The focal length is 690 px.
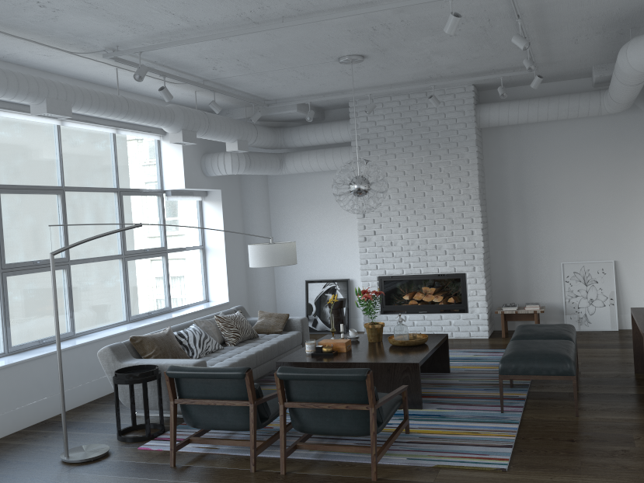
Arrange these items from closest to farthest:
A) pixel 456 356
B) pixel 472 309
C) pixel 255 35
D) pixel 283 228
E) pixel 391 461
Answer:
pixel 391 461, pixel 255 35, pixel 456 356, pixel 472 309, pixel 283 228

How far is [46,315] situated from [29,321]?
3.71 ft

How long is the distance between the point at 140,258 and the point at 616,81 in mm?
5587

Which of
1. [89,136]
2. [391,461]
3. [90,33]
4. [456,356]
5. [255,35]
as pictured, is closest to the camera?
[391,461]

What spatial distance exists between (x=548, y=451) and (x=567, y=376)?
0.88m

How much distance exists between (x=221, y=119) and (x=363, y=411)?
15.7 ft

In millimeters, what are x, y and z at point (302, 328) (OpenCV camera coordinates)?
(-221, 987, 7876)

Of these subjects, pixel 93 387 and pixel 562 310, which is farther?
pixel 562 310

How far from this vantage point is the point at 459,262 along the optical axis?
881 cm

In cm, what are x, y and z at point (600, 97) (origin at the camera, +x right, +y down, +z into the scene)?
(336, -173, 822)

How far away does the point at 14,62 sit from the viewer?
241 inches

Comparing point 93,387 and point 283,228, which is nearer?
point 93,387

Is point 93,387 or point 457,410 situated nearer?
point 457,410

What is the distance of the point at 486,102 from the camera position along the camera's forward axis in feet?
30.0

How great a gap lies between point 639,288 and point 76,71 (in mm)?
7022

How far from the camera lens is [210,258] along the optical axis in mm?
9739

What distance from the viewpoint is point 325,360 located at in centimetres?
609

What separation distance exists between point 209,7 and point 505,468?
3.72 metres

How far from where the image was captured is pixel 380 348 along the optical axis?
649 centimetres

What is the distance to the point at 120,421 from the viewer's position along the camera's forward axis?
18.2 feet

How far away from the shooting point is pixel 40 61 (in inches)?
242

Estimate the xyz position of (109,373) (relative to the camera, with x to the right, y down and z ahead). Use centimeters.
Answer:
(-183, 114, 599)

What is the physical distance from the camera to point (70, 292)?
718 centimetres
